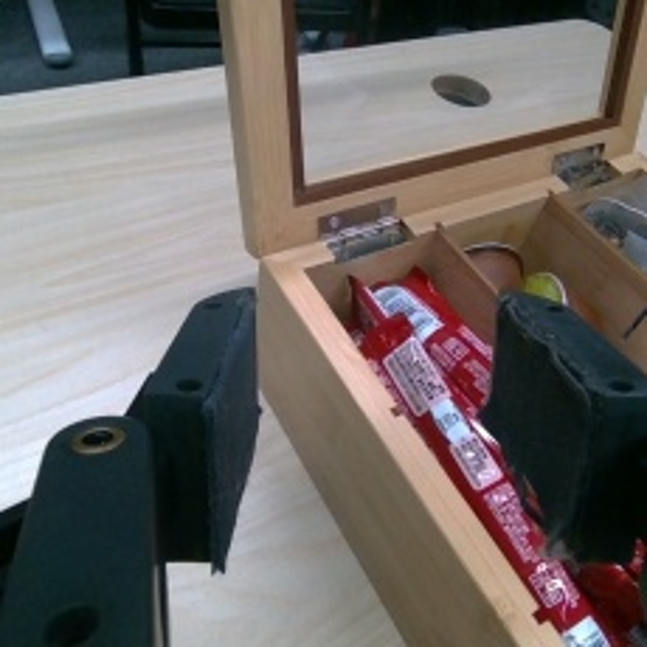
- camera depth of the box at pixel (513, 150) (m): 0.283
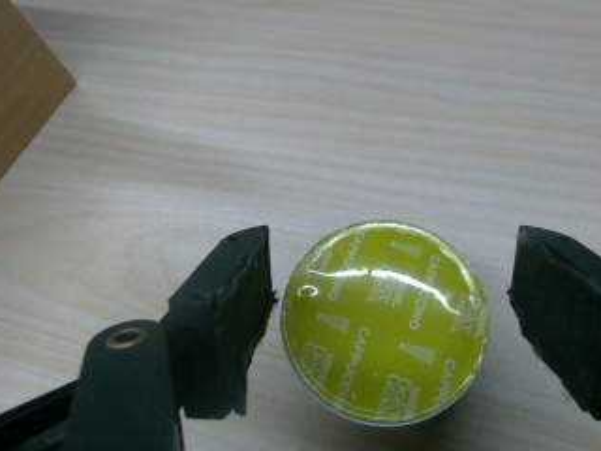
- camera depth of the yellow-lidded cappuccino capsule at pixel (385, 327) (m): 0.100
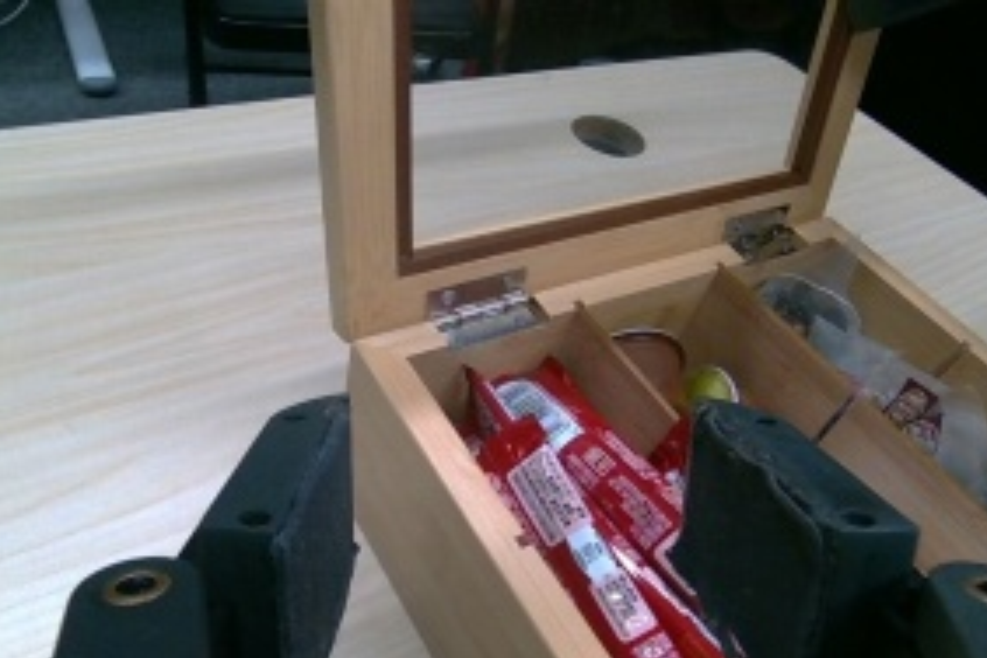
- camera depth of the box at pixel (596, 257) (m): 0.265
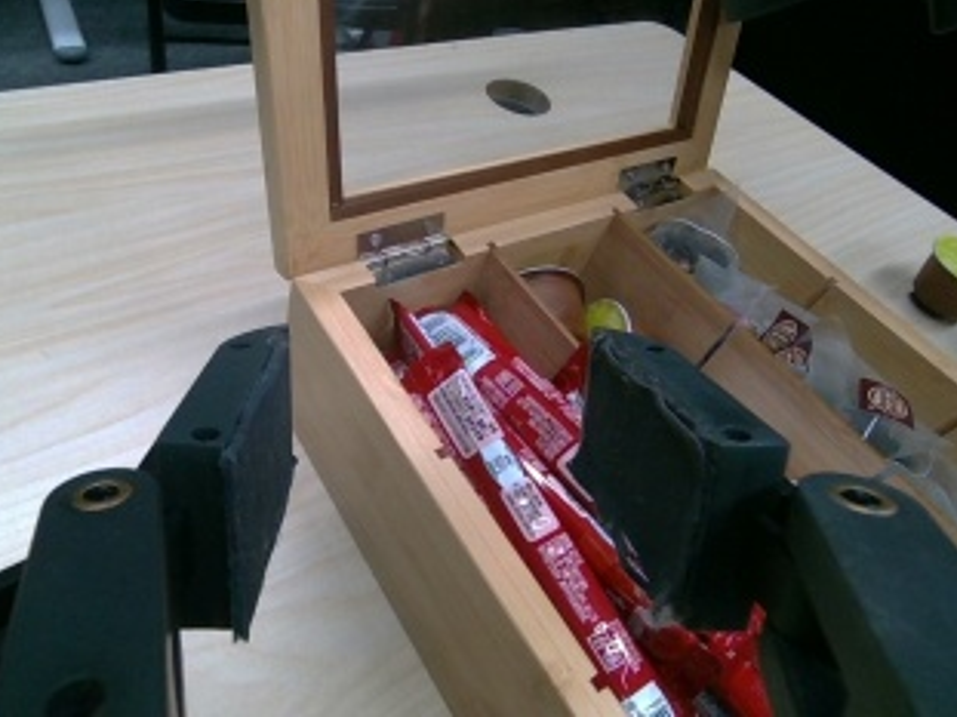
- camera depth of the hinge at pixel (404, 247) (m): 0.248
